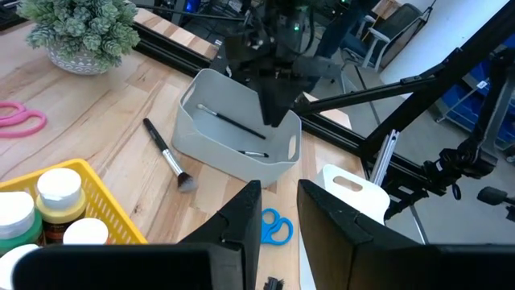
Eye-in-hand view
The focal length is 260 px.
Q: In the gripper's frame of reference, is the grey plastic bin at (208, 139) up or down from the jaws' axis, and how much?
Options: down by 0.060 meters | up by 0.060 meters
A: down by 0.060 meters
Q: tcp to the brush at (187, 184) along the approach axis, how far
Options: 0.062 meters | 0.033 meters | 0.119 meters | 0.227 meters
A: 0.227 meters
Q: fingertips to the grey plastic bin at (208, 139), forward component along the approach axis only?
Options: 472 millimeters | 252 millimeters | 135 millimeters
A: 252 millimeters
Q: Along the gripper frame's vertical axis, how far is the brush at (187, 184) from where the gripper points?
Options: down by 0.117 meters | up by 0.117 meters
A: down by 0.117 meters
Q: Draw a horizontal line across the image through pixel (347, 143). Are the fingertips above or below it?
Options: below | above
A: below
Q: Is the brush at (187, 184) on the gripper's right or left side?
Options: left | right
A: left
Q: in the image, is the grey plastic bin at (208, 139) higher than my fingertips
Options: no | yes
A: yes
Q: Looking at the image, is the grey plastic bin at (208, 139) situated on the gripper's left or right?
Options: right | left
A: left
